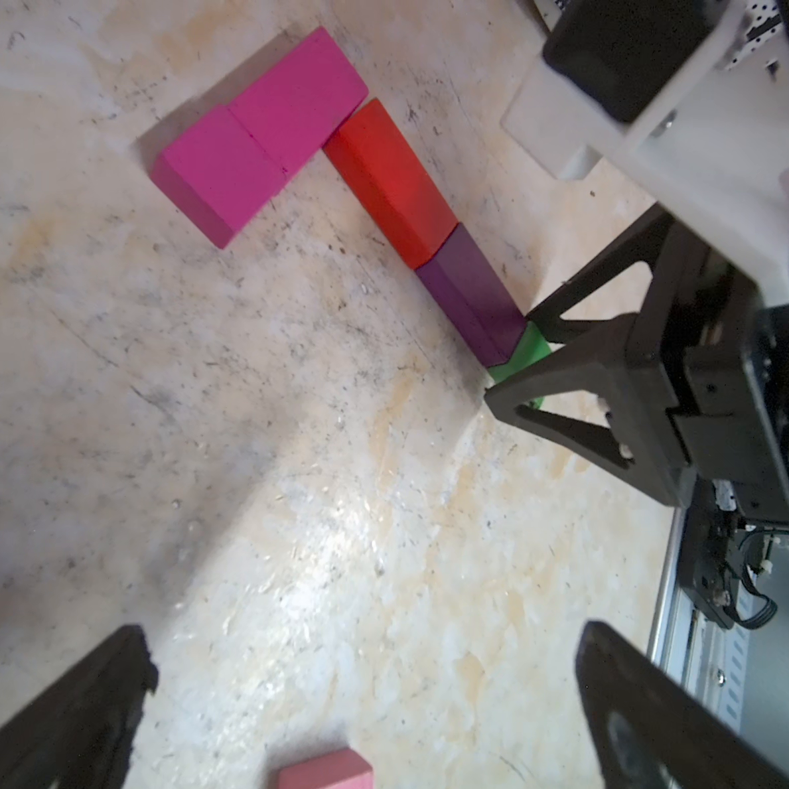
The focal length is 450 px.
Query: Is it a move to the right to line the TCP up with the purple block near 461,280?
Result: Yes
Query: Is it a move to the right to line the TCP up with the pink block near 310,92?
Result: No
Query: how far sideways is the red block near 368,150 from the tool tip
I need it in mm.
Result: right: 5
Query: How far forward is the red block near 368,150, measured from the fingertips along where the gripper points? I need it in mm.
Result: 138
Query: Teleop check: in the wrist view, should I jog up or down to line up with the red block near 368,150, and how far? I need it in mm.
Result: up: 88
